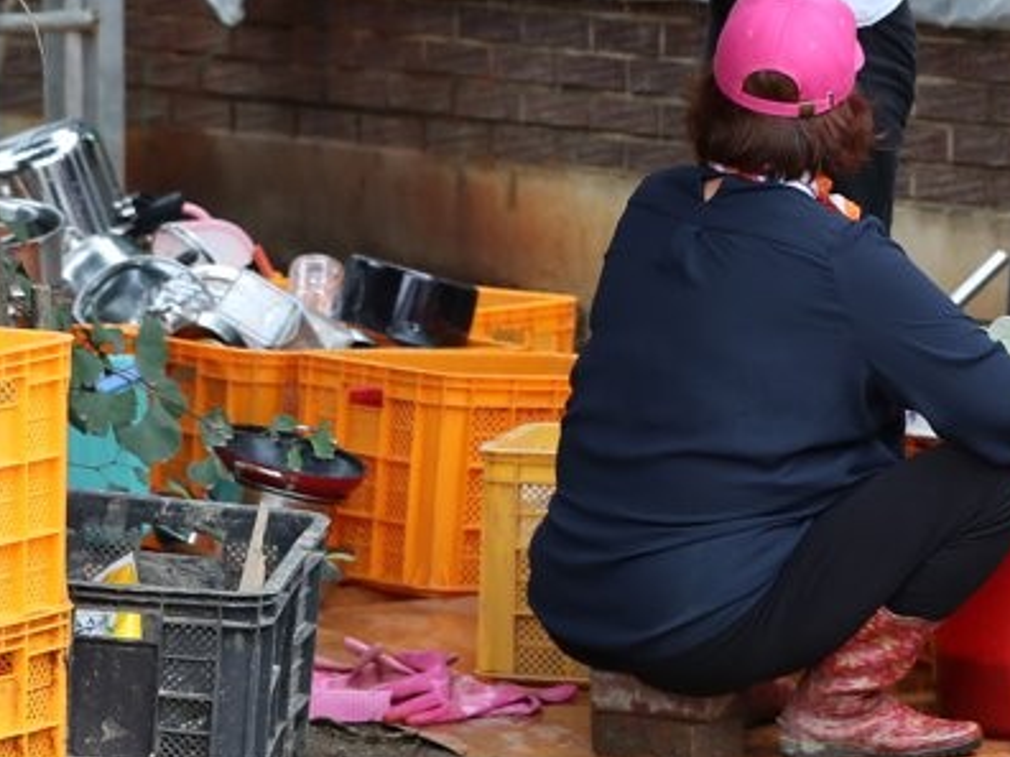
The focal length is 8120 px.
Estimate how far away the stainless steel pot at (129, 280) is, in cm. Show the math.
Edge pixels: (65, 289), (207, 292)
True size ≈ 28.4 cm
Size in pixels = √((207 − 65)² + (292 − 289)²) = 142 px
Distance = focal length × true size ÷ size in pixels = 8120 × 28.4 ÷ 142 = 1624.0 cm
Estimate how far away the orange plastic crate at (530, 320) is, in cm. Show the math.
Edge pixels: (473, 316), (578, 324)
True size ≈ 21.8 cm
Size in pixels = √((578 − 473)² + (324 − 316)²) = 105 px
Distance = focal length × true size ÷ size in pixels = 8120 × 21.8 ÷ 105 = 1685.9 cm
